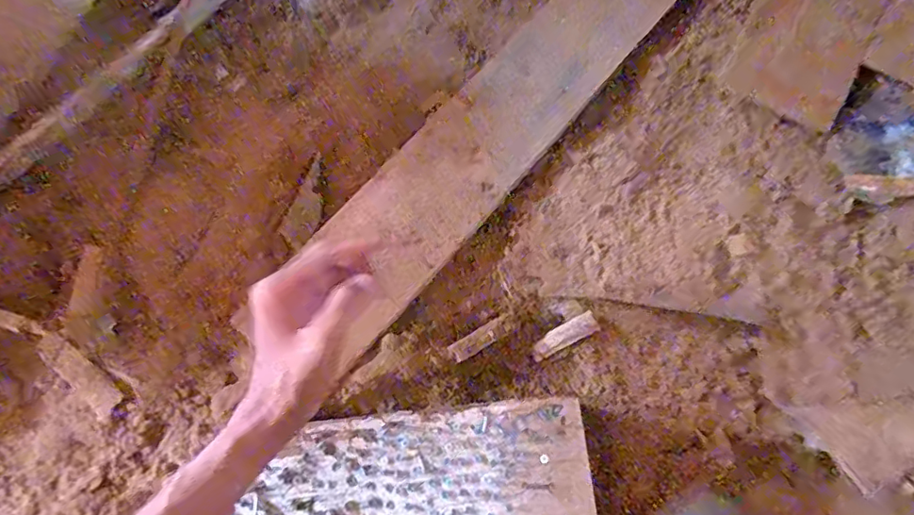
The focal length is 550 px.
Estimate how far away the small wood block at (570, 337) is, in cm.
55.2
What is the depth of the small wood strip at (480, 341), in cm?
53.5
